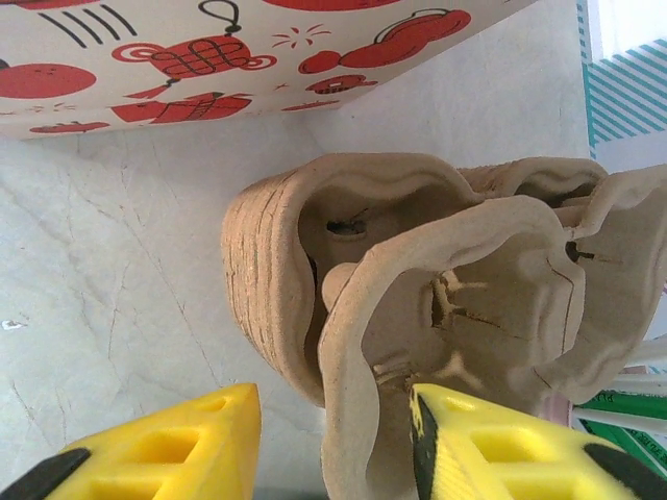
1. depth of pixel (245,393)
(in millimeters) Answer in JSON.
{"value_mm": 84}
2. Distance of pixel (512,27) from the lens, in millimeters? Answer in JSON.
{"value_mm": 389}
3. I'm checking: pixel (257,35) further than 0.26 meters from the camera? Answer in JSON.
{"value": false}
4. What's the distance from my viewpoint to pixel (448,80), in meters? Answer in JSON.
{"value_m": 0.358}
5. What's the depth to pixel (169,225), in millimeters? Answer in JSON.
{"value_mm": 265}
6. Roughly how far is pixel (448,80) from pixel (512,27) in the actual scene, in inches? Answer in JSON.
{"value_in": 4.0}
